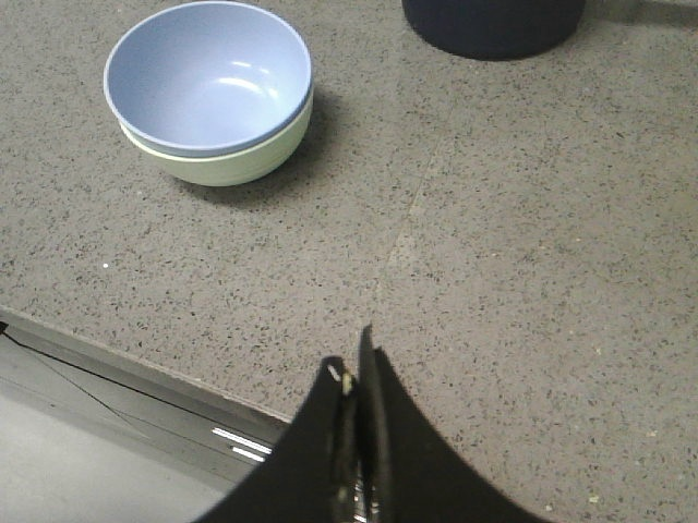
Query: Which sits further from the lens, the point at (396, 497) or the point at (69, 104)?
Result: The point at (69, 104) lies farther out.
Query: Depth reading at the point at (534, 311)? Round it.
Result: It's roughly 0.32 m from the lens.
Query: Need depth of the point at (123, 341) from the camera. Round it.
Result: It's roughly 0.32 m from the lens.
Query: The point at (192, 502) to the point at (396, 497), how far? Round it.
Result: Around 1.09 m, point to point.
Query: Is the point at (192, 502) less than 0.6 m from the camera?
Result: no
